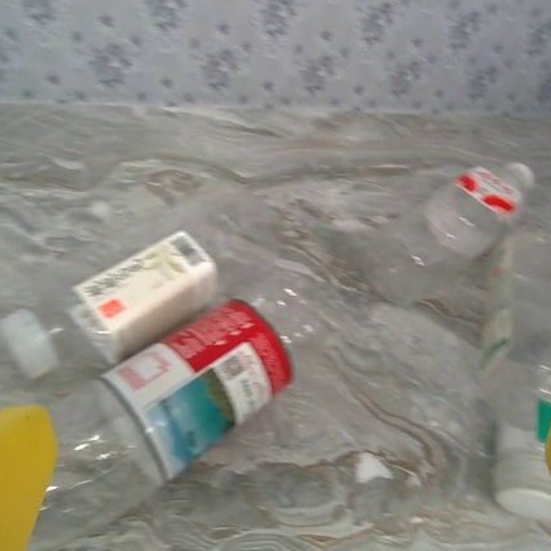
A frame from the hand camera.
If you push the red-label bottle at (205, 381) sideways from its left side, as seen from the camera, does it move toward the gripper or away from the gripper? toward the gripper
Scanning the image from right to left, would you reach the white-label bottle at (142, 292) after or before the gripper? after
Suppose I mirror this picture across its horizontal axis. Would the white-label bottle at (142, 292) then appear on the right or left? left
